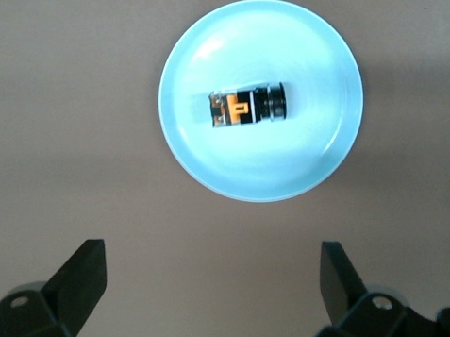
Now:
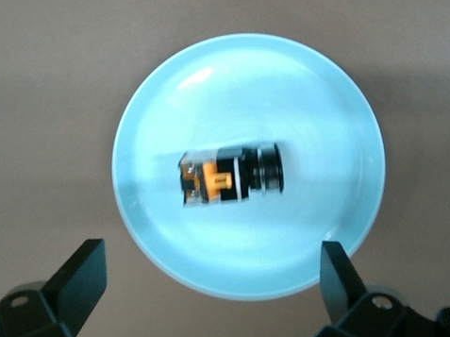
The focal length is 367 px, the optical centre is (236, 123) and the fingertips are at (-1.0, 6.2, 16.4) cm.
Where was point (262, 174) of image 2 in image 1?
[271, 104]
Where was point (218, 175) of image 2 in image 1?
[238, 104]
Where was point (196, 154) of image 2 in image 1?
[221, 91]
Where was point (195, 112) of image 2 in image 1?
[220, 61]
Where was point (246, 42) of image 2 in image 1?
[260, 6]
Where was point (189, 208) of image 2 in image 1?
[217, 128]
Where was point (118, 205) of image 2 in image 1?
[163, 131]
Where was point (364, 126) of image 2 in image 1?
[348, 70]
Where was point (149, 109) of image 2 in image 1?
[185, 58]
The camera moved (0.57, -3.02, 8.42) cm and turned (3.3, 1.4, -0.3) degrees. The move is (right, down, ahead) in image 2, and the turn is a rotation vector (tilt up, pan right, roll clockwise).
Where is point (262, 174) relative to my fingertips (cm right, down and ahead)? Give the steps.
Same point in image 1: (271, 104)
Lens distortion: small
Corrected for the turn = (271, 104) rotated by (-3.3, -1.4, 0.3) degrees = (262, 125)
Disparity in y = 125 - 174 = -49 px
Pixels from centre = 125 - 123 = 2 px
Depth = (focal length · move down - pixels from centre · move ahead) / disparity = (367 · (-3.02) - 2 · 8.42) / (-49) = (-1108.34 - 16.84) / (-49) = -1125.18 / (-49) = 23.0 cm
Right of the camera = (x - centre x) · depth / focal length = (262 - 236) · 23.0 / 367 = 1.6 cm
Down from the camera = (y - centre y) · depth / focal length = (174 - 123) · 23.0 / 367 = 3.2 cm
From the fingertips = (right, down, depth) - fingertips = (1.6, 3.2, 23.0) - (-1.0, 6.2, 16.4) = (2.6, -3.0, 6.6) cm
Would the fingertips close on that exact spot? no
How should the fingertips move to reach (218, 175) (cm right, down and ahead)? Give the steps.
Same point in image 1: (238, 104)
Lens distortion: small
Corrected for the turn = (238, 104) rotated by (-3.3, -1.4, 0.3) degrees = (229, 125)
Disparity in y = 125 - 175 = -50 px
Pixels from centre = 125 - 123 = 2 px
Depth = (focal length · move down - pixels from centre · move ahead) / disparity = (367 · (-3.02) - 2 · 8.42) / (-50) = (-1108.34 - 16.84) / (-50) = -1125.18 / (-50) = 22.5 cm
Right of the camera = (x - centre x) · depth / focal length = (218 - 236) · 22.5 / 367 = -1.1 cm
Down from the camera = (y - centre y) · depth / focal length = (175 - 123) · 22.5 / 367 = 3.2 cm
From the fingertips = (right, down, depth) - fingertips = (-1.1, 3.2, 22.5) - (-1.0, 6.2, 16.4) = (-0.1, -3.0, 6.1) cm
Would the fingertips close on that exact spot? no
